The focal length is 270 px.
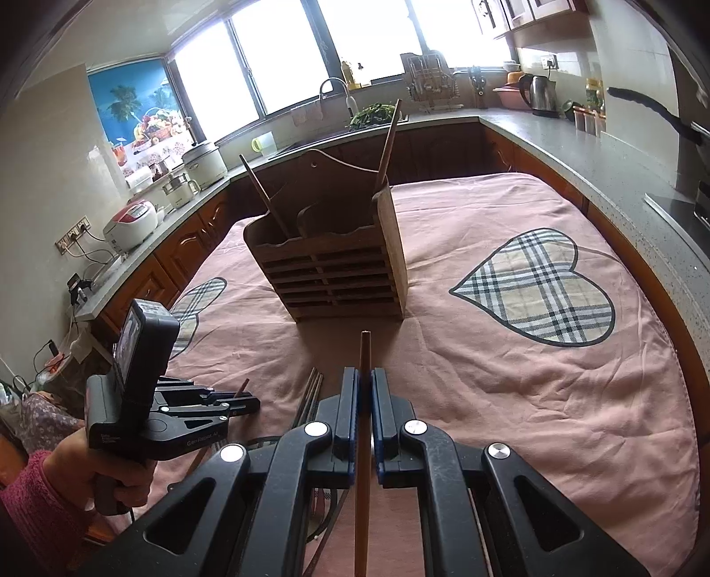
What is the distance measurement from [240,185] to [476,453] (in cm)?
173.3

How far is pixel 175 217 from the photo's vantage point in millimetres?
1143

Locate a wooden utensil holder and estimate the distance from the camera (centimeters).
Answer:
(337, 266), 26.9 centimeters

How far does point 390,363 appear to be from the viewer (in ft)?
0.854

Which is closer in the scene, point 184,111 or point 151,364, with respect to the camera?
point 151,364

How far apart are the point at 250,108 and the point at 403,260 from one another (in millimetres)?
2290

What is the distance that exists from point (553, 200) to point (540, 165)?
9.30 inches

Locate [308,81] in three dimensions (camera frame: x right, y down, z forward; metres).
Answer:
(-0.391, -1.674, 1.516)

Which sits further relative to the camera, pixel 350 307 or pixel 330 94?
pixel 330 94

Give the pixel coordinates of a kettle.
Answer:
[539, 93]

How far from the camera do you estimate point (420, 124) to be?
1.066 meters

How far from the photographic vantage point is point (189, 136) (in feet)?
5.680

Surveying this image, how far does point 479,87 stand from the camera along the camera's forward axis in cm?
109.0

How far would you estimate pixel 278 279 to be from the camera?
0.973 feet

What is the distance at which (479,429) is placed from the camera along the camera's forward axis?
18.4cm

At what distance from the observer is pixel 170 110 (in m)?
1.443

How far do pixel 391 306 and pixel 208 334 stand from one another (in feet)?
0.930

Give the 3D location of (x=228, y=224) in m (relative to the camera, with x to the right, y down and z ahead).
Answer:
(-0.774, -0.468, 1.423)

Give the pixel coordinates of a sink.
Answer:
[318,139]

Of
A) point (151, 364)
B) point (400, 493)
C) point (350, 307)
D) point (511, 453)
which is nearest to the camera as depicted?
point (511, 453)
